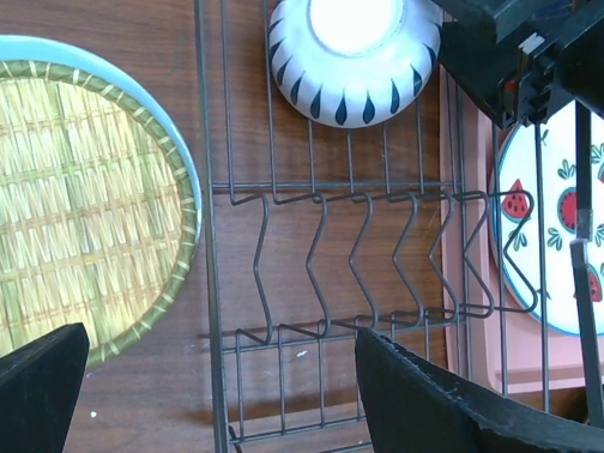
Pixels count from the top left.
The plate at <28, 187> sits on which side of the fingers, left or right? Answer: Left.
How far is it, along the gripper's heading, from the fingertips to the plate at <28, 187> (cm)? Answer: 13.2 cm.
